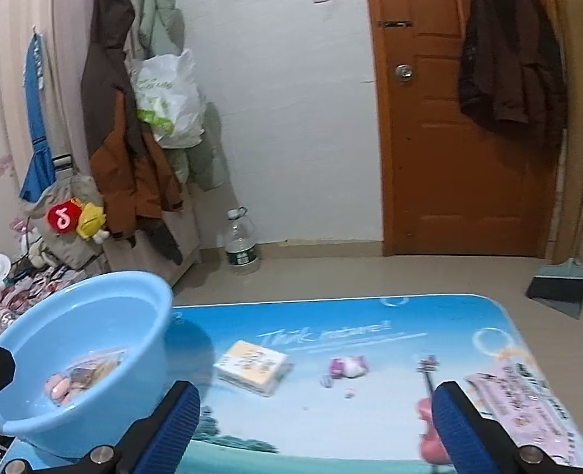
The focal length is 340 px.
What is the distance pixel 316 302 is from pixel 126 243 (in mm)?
1056

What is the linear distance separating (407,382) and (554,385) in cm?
93.0

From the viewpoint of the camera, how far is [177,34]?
1.377 metres

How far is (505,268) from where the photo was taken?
143.8 cm

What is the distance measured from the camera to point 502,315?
36.3 cm

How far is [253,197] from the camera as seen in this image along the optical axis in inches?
68.39

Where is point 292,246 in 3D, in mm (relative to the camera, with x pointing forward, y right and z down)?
(1792, 4, 51)

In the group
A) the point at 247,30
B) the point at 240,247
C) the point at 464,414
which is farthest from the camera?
the point at 240,247

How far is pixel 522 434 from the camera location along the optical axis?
0.198 meters

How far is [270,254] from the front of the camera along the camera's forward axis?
6.027ft

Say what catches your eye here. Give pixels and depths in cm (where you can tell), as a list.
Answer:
- water bottle [241, 243]
- dustpan [559, 287]: 109.2 cm
- pink packet [523, 404]: 22.3 cm
- small yellow-white box [252, 366]: 31.7 cm
- small purple-white trinket [348, 368]: 30.9 cm

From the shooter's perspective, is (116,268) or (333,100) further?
(333,100)

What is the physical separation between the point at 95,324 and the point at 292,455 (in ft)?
1.012

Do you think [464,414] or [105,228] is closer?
[464,414]

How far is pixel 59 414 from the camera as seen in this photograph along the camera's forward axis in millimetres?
178

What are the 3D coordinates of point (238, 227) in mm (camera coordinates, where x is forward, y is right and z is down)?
(1703, -267, -52)

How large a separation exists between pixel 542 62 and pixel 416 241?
108.4 cm

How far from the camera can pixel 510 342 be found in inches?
12.41
